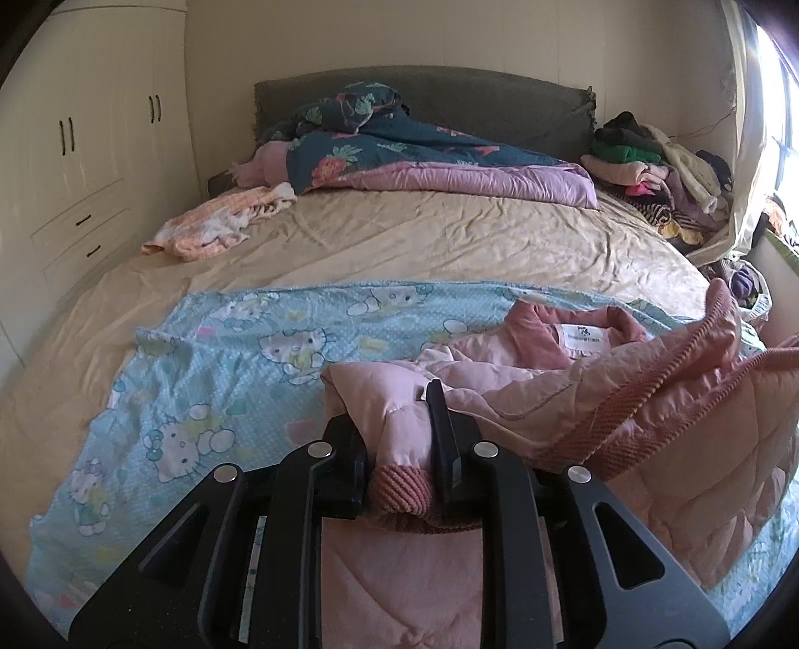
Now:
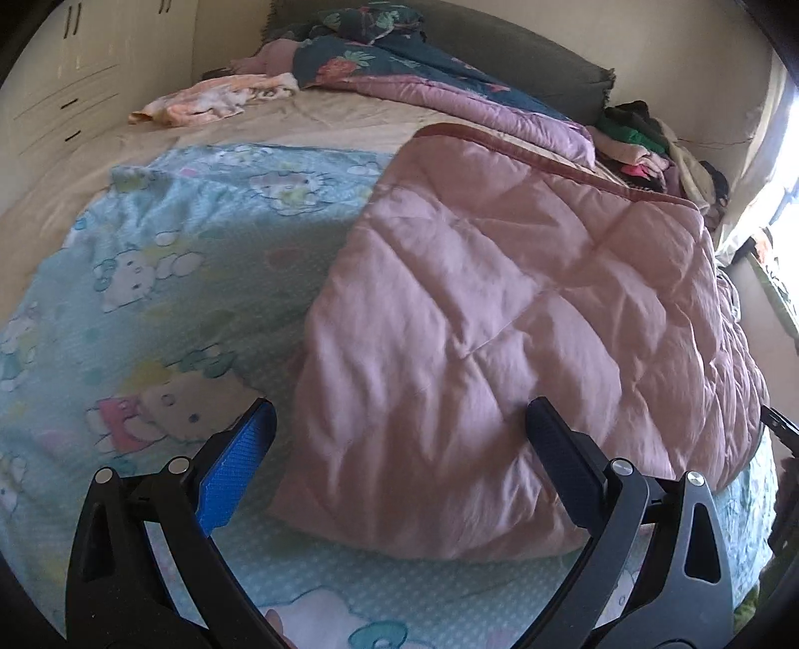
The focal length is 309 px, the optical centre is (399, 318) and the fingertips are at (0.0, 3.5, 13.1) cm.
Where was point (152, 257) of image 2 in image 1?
[191, 432]
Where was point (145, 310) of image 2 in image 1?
[196, 484]
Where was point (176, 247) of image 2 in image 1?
[210, 423]
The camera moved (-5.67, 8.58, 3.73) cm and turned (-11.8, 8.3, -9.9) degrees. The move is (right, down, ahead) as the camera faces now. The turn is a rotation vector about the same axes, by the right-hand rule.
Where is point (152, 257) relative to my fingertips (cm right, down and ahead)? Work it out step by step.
In image 1: (191, 432)
Lens distortion: too large to triangulate
Estimated depth: about 21.6 cm
Right of the camera: about -23.1 cm
Down from the camera: about -5.7 cm
Offset = (right, down, depth) - fingertips = (-23.1, -5.7, 21.6) - (0.0, 3.5, 13.1) = (-23.1, -9.2, 8.5) cm
If I closed now, would that point be between the fingertips? no
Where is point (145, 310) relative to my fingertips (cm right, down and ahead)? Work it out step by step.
In image 1: (196, 484)
Lens distortion: too large to triangulate
Estimated depth: about 18.0 cm
Right of the camera: about -19.9 cm
Down from the camera: about -0.6 cm
Offset = (right, down, depth) - fingertips = (-19.9, -0.6, 18.0) - (0.0, 3.5, 13.1) = (-19.9, -4.1, 4.9) cm
If I closed now, would that point be between the fingertips? no
